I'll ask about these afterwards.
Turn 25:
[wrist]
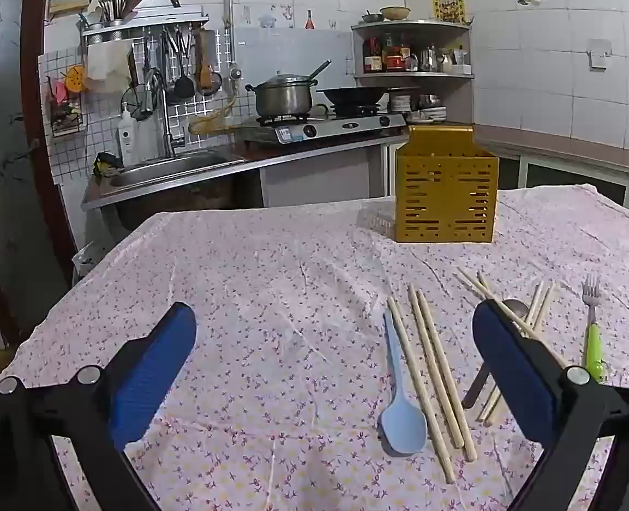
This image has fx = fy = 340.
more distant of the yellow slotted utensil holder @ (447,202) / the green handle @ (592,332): The yellow slotted utensil holder.
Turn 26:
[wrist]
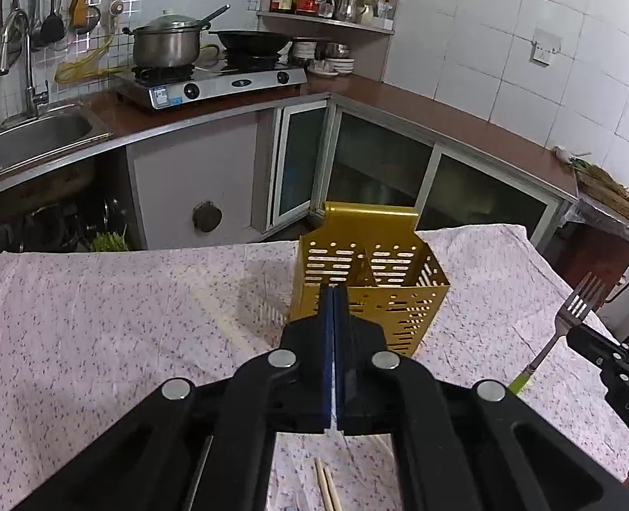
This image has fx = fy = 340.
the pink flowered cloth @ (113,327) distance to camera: 360 millimeters.
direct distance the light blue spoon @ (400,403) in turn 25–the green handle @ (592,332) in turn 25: 211 millimeters.
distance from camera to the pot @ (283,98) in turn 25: 1259 millimeters.
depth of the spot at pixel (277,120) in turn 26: 1194 millimeters.
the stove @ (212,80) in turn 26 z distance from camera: 951 millimeters.
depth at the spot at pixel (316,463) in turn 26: 288 millimeters.
